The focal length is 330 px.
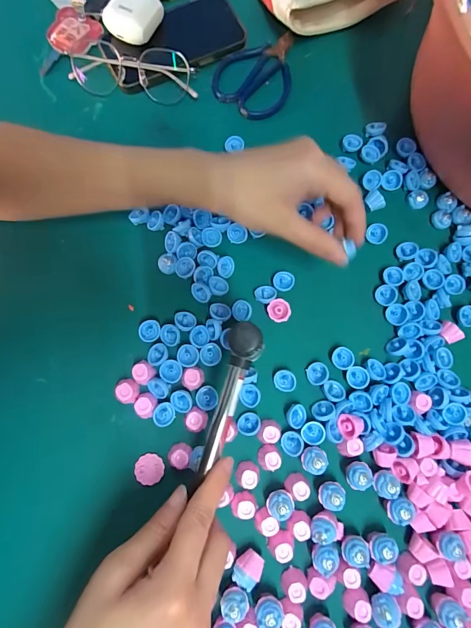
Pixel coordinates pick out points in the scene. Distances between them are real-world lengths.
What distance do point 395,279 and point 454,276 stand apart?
56 mm

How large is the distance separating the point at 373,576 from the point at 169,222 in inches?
13.35

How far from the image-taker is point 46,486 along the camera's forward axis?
26.5 cm

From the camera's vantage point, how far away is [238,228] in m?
0.311

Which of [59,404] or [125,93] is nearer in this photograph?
[59,404]

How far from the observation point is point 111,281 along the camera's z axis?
12.09 inches

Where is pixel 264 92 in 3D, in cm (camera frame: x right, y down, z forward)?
(3.1, -23.9, 35.6)

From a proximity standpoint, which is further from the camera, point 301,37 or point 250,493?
point 301,37

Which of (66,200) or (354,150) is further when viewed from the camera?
(354,150)

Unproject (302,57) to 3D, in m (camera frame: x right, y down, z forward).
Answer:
(0.074, -0.284, 0.364)

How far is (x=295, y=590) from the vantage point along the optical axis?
25.0 centimetres

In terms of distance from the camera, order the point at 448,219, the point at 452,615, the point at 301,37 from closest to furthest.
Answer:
the point at 452,615
the point at 448,219
the point at 301,37

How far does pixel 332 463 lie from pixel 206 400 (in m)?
0.120

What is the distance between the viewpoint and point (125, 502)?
26.4 centimetres

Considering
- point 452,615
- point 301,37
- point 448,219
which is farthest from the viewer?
point 301,37

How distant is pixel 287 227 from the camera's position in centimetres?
23.3

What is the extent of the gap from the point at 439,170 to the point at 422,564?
0.347 meters

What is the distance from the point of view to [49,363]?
11.30 inches

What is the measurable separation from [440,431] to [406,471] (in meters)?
0.046

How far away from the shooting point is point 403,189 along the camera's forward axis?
33.6 centimetres

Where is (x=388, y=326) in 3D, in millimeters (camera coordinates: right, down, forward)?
(142, 11, 307)

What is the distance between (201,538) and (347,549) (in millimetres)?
131

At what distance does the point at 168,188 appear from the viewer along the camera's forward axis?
23.4cm
